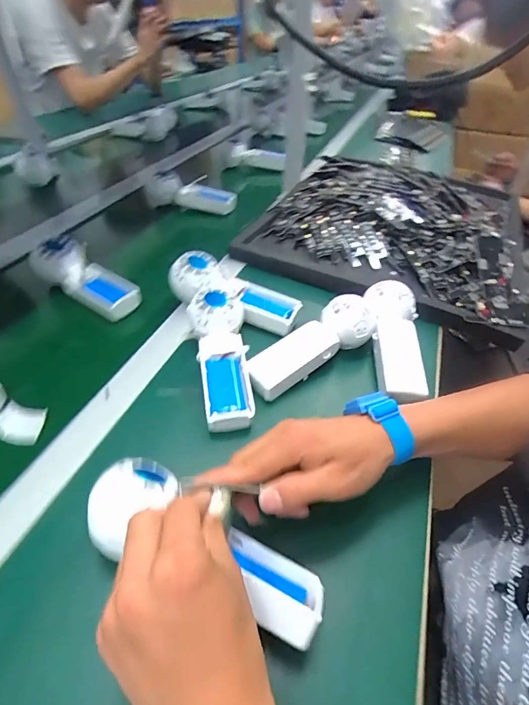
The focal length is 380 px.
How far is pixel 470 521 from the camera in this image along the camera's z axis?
0.39 metres

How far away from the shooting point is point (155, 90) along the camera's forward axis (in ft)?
4.80

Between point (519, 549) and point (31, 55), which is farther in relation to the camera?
point (31, 55)

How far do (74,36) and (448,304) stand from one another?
58.61 inches

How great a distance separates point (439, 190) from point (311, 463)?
57.4 centimetres

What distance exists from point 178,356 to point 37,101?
1.41 metres

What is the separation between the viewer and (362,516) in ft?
1.05

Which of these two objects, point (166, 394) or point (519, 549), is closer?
point (519, 549)

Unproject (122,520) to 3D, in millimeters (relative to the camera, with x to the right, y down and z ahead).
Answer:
(-97, 115, 261)

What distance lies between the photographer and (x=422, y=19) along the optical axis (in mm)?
1564

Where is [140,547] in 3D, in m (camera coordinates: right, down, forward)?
(-0.065, 0.103, 0.200)

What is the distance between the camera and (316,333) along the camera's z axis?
1.433 feet

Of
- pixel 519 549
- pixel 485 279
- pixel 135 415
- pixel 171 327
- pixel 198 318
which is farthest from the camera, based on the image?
pixel 485 279

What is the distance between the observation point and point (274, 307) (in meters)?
0.50

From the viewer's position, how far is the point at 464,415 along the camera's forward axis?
326 millimetres

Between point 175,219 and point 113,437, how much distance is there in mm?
488

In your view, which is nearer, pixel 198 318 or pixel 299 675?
pixel 299 675

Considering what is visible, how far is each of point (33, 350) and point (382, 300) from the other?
0.56 metres

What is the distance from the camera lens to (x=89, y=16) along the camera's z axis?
1423 millimetres

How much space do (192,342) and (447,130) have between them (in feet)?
4.69

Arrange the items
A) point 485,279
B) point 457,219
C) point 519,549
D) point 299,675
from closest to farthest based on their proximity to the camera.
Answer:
point 299,675, point 519,549, point 485,279, point 457,219

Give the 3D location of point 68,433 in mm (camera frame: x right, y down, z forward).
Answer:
(-187, 78, 364)

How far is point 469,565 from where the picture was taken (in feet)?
1.07
